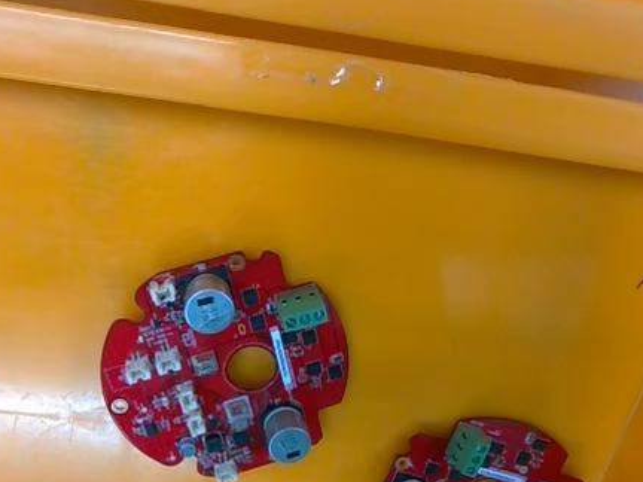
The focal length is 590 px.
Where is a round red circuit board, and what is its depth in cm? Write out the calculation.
Location: (168, 390)
Edge pixels: (109, 407), (341, 326)
Size in pixels = sqrt((341 - 109)^2 + (407 - 326)^2) = 246 px
True size: about 9.0 cm
Distance = focal length * true size / size in pixels = 590 * 9.0 / 246 = 21.6 cm
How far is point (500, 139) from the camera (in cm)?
13.2
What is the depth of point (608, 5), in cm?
12.2
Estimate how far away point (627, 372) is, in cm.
23.6
